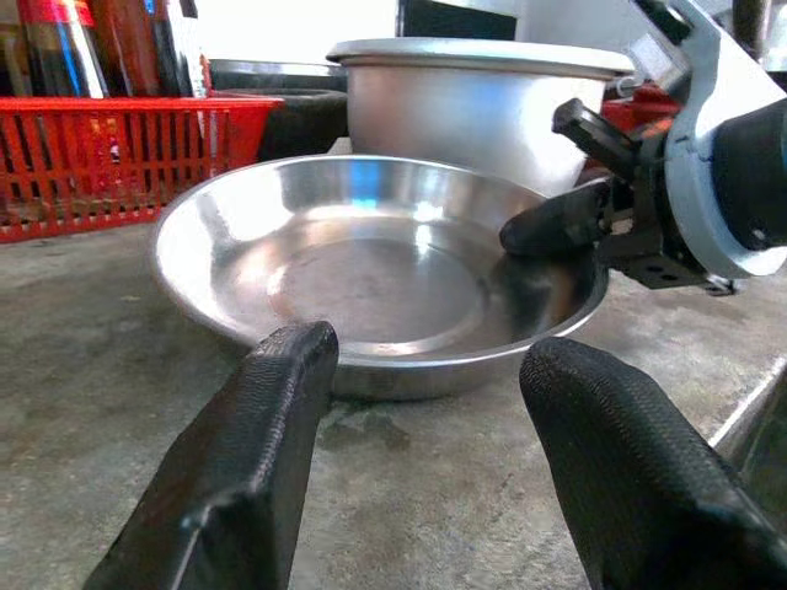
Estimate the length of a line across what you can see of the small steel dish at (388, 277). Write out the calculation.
Actual size ≈ 16.9 cm
Endpoints: (160, 277), (606, 277)
Apparent size = 606 − 160 = 446 px
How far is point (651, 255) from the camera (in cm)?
18.1
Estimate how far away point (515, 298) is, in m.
0.243
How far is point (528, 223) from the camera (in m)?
0.246
